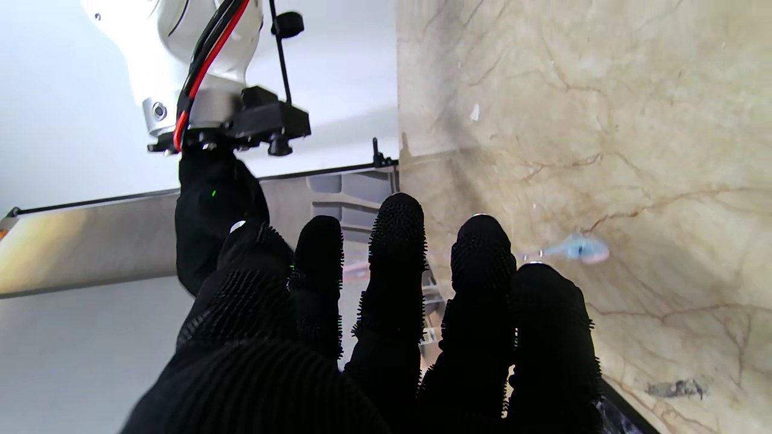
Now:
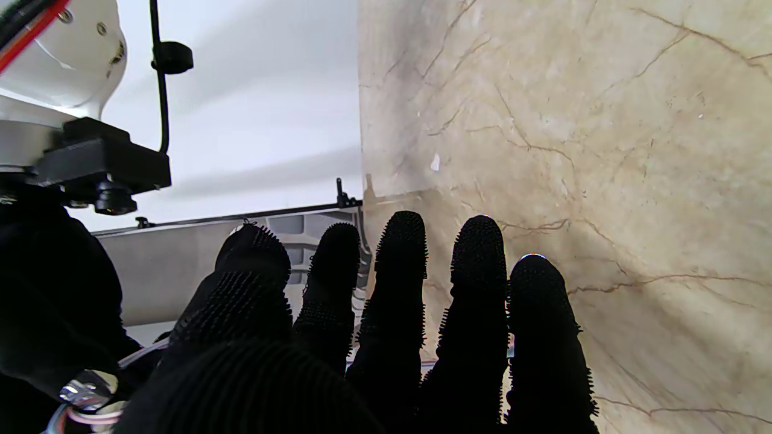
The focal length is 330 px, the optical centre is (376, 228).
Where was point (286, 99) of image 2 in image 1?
[321, 60]
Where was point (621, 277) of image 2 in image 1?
[645, 201]
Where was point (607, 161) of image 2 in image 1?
[639, 94]
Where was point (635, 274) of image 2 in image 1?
[658, 196]
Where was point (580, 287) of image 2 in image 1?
[608, 215]
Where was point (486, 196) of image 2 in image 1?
[524, 140]
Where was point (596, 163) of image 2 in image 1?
[629, 97]
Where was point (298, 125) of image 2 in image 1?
[333, 86]
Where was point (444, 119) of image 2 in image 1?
[485, 67]
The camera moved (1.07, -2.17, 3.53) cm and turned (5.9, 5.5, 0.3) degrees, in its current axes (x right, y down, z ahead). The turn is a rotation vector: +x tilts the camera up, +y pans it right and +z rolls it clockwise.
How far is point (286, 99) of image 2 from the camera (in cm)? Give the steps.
Same point in image 1: (321, 60)
Lens distortion: small
Without the rotation = (321, 60) rotated by (-5.9, -5.5, -0.3) degrees = (290, 98)
Parallax in x = 290 - 286 = 4 px, too small to triangulate
Estimated depth ~ 137.7 cm
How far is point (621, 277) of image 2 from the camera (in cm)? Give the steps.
Same point in image 1: (645, 201)
Lens distortion: small
Without the rotation = (645, 201) rotated by (-5.9, -5.5, -0.3) degrees = (595, 235)
Parallax in y = 235 - 277 = -42 px
Pixels from centre = 235 - 228 = 7 px
Depth = (focal length * move down - pixels from centre * move ahead) / parallax = (330 * (-2.17) - 7 * 3.53) / (-42) = (-716.1 - 24.71) / (-42) = -740.81 / (-42) = 17.6 cm
